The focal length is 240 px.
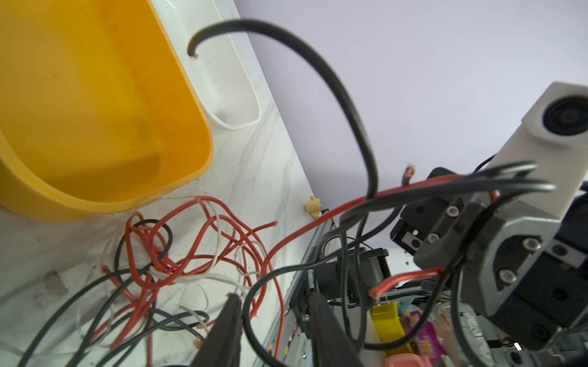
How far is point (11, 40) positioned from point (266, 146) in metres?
0.39

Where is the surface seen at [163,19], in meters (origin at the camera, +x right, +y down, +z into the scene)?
(-0.197, -0.231, 0.337)

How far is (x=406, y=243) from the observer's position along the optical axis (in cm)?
20.6

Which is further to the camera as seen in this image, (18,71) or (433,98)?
(433,98)

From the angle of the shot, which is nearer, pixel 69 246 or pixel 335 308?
pixel 69 246

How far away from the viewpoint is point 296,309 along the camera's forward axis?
40.5cm

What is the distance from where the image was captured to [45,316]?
143mm

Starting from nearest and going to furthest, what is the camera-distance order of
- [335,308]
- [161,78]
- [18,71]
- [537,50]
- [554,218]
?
1. [554,218]
2. [18,71]
3. [161,78]
4. [335,308]
5. [537,50]

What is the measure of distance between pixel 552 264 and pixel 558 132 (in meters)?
0.07

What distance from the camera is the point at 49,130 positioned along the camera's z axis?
17.0 cm

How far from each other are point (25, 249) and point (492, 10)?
0.85m

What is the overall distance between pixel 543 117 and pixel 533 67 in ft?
1.95

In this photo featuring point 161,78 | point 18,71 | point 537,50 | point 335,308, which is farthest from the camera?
point 537,50

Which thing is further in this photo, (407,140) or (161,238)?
(407,140)

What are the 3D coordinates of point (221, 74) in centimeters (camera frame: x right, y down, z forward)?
(-12.5, -17.4, 39.2)

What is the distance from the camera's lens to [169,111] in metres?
0.25

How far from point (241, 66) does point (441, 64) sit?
1.696ft

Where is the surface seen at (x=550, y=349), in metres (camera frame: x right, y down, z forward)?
(0.150, 0.091, 0.153)

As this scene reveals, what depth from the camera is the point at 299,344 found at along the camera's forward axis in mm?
388

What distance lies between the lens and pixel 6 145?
0.336ft

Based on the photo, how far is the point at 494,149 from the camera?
2.037ft

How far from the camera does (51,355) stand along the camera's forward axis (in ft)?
0.46

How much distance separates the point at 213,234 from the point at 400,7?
0.68 metres
